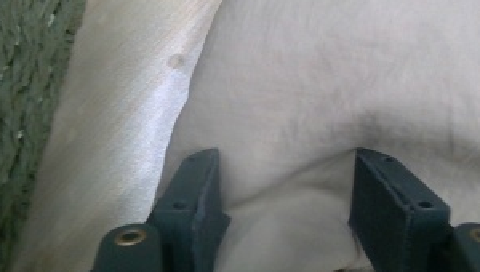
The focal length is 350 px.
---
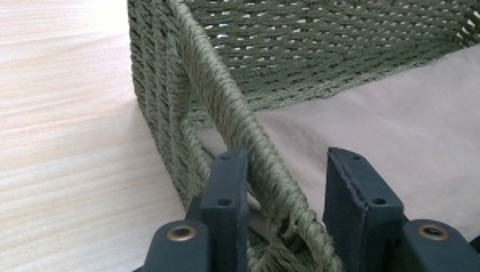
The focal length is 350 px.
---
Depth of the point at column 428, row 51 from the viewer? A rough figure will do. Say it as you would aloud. thirty-seven centimetres
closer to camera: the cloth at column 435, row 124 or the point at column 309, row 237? the point at column 309, row 237
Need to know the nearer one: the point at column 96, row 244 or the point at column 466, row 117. the point at column 96, row 244
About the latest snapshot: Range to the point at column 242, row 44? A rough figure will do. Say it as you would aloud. twenty-six centimetres
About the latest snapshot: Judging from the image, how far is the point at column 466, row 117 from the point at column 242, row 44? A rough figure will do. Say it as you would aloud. seventeen centimetres
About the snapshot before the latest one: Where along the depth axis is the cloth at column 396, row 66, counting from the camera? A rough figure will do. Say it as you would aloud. twelve centimetres
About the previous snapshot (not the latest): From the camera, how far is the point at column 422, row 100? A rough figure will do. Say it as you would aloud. eleven centimetres
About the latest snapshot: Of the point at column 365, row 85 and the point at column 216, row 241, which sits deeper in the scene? the point at column 365, row 85
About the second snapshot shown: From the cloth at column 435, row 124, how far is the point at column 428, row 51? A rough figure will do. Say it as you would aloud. sixteen centimetres
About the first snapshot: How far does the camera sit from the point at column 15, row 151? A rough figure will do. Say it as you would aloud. ten centimetres
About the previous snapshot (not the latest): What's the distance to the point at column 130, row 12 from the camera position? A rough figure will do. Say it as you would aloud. fourteen centimetres
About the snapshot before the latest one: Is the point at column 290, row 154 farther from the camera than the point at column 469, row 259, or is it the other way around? the point at column 290, row 154
